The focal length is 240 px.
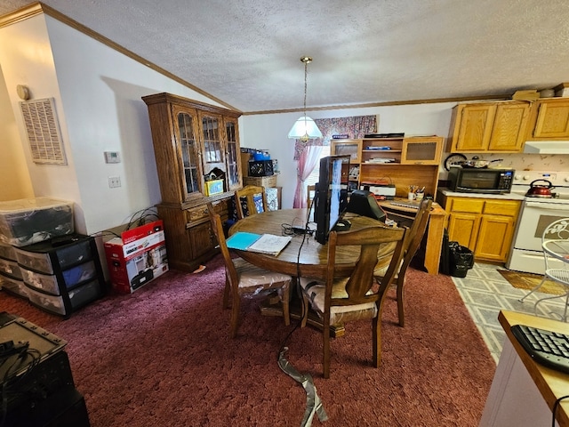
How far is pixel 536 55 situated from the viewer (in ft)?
6.89

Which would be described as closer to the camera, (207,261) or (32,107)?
(32,107)

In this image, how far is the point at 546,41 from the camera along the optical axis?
6.28 ft

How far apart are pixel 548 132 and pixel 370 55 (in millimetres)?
2266

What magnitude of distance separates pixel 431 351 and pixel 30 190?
401cm

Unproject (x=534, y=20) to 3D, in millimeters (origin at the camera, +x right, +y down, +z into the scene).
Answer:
(1788, -1382, 1694)

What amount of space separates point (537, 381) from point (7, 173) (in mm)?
4014

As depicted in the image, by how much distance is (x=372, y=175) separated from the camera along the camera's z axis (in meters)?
3.64

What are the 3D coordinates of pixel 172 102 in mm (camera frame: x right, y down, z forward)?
(-1115, -1106, 2369)

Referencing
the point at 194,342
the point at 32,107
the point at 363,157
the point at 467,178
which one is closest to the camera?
the point at 194,342

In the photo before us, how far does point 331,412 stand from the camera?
1.26 meters

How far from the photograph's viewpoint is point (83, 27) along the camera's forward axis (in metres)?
2.00

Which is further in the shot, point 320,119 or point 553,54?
point 320,119

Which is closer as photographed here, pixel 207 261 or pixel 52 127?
pixel 52 127

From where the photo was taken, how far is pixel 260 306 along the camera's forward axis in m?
2.02

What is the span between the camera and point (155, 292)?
2.34m

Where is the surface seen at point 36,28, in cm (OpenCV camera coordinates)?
(-193, -144, 185)

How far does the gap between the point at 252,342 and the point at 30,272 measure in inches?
76.0

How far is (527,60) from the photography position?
2.18m

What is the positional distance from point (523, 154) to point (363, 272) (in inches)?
128

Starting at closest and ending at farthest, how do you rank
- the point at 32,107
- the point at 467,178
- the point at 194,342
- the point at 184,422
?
1. the point at 184,422
2. the point at 194,342
3. the point at 32,107
4. the point at 467,178

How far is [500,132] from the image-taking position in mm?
2805

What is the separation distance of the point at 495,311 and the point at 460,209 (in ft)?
4.15
